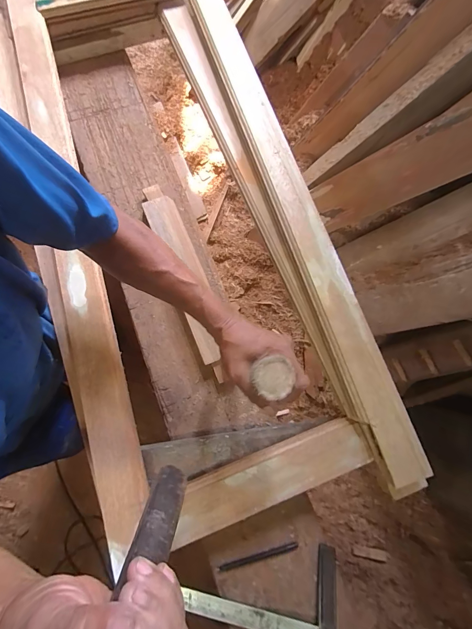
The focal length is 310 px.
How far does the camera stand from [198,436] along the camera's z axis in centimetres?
59.1

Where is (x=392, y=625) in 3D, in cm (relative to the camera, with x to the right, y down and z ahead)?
(42.4, 89.4, 110.3)

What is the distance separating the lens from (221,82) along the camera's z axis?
622 mm

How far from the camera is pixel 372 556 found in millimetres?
1124

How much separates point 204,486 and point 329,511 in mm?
773

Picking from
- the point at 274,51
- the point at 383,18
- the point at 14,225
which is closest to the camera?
the point at 14,225

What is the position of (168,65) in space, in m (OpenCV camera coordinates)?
(-0.354, -1.243, 1.365)

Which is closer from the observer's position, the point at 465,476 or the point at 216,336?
the point at 216,336

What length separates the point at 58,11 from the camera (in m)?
0.57

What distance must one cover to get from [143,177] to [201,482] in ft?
2.03

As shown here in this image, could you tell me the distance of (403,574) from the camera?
1.12 meters

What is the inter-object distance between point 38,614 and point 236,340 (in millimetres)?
276

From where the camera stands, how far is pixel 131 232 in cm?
37.1

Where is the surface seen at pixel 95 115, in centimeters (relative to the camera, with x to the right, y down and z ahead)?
(-35.1, -48.8, 65.5)

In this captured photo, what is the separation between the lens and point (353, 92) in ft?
2.96

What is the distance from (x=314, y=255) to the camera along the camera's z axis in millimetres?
585

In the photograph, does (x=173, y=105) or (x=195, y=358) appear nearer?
(x=195, y=358)

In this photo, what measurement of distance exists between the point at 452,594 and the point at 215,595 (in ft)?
3.00

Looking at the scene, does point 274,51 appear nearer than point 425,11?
No

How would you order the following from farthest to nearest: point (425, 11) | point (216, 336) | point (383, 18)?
point (383, 18) > point (425, 11) > point (216, 336)

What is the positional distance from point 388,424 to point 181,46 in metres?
0.89

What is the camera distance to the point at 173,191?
66.2 cm

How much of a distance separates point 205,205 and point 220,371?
33.40 inches
